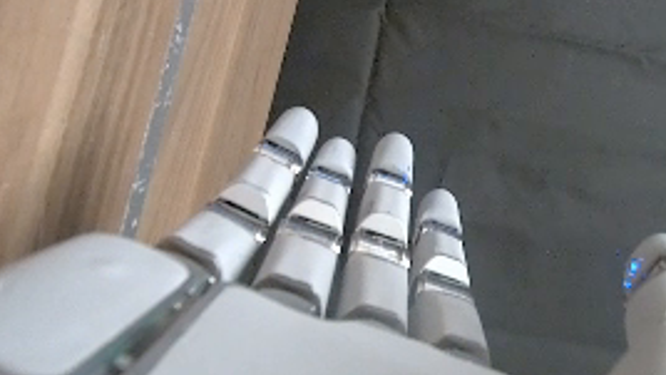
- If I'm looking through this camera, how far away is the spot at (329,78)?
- 56.7 centimetres
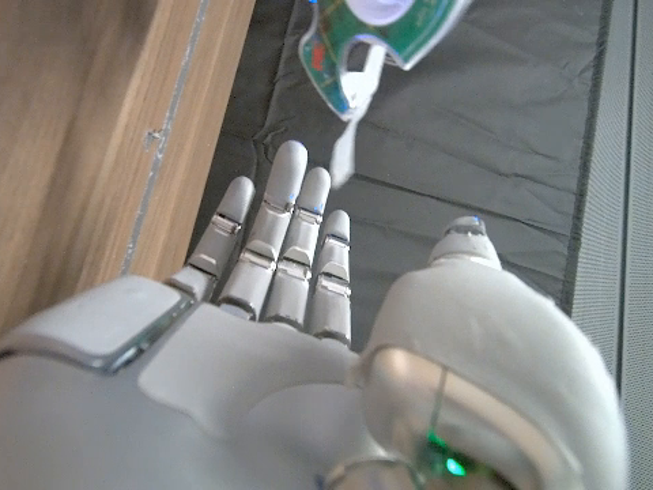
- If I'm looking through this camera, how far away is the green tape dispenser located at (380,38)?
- 11.2 centimetres
